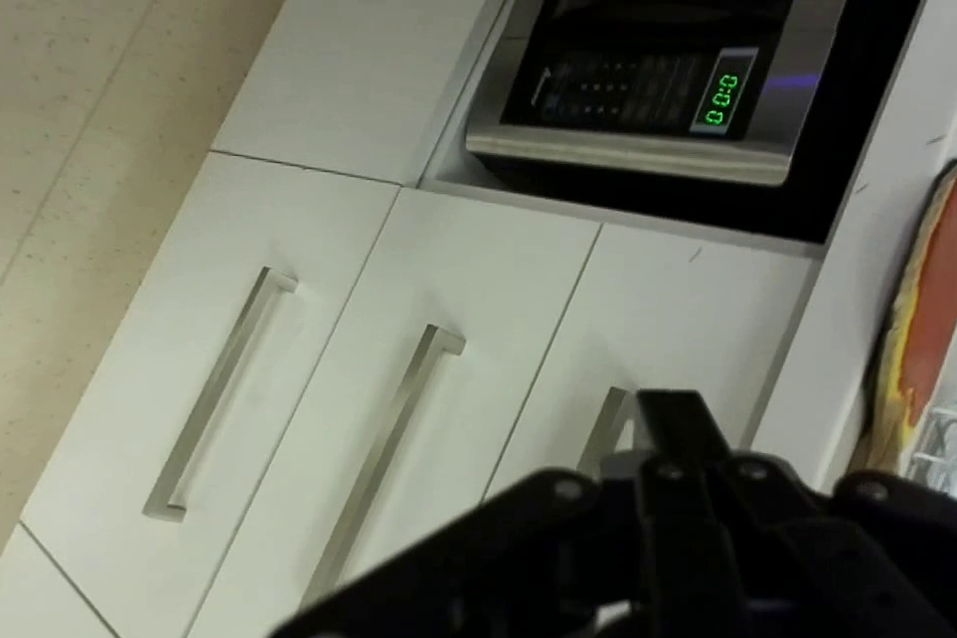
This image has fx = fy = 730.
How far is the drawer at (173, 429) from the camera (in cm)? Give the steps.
Real size ~ 46.7 cm
Opposite edges: (90, 601), (300, 168)
Size in pixels = sqrt((300 - 90)**2 + (601 - 168)**2) = 481 px
Depth = focal length * real size / size in pixels = 730 * 46.7 / 481 = 70.9 cm
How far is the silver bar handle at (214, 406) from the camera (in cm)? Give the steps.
Real size ~ 24.5 cm
Opposite edges: (160, 518), (280, 272)
Size in pixels = sqrt((280 - 160)**2 + (518 - 272)**2) = 274 px
Depth = focal length * real size / size in pixels = 730 * 24.5 / 274 = 65.3 cm
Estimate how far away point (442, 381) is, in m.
0.544
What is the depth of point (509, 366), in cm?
51.5
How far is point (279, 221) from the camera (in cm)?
73.4
